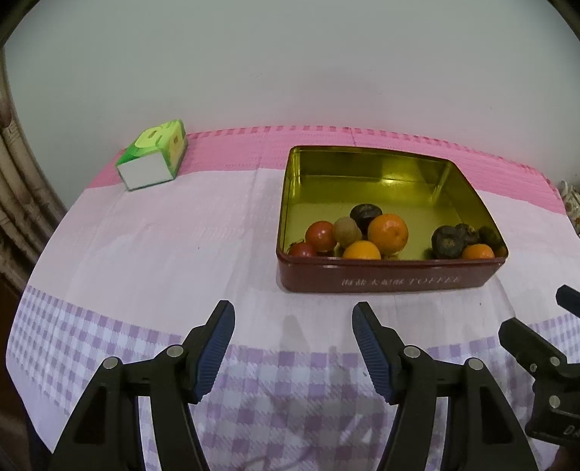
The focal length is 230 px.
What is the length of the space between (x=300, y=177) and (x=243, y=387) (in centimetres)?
25.9

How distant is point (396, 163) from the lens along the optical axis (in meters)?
0.286

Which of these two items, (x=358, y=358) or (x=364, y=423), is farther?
(x=358, y=358)

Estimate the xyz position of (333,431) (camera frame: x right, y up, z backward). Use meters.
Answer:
(0.032, -0.144, -0.124)

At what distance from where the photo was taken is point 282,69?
13.71 inches

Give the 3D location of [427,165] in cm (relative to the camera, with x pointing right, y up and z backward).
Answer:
(19.4, 10.0, -27.8)

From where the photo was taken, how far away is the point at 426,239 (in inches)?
9.34

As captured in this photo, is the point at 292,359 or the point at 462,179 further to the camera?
the point at 462,179

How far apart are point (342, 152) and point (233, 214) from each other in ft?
0.523

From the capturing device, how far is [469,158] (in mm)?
358

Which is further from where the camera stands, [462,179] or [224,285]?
[462,179]

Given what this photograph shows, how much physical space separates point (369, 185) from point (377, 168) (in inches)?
1.08

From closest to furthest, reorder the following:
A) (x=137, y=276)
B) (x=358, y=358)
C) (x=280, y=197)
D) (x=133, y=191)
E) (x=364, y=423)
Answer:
(x=364, y=423), (x=358, y=358), (x=137, y=276), (x=280, y=197), (x=133, y=191)

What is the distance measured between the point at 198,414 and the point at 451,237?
28.9cm

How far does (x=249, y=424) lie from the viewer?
5.12 inches

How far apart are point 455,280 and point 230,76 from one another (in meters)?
0.478

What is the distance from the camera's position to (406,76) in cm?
32.2

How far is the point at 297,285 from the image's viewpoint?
196 millimetres

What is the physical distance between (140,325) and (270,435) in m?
0.157

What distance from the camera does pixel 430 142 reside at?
39.1 centimetres

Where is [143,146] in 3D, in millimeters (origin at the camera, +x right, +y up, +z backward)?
(-237, 147, -304)

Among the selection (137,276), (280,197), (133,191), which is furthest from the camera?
(133,191)

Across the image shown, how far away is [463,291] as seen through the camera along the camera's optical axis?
18.9 centimetres
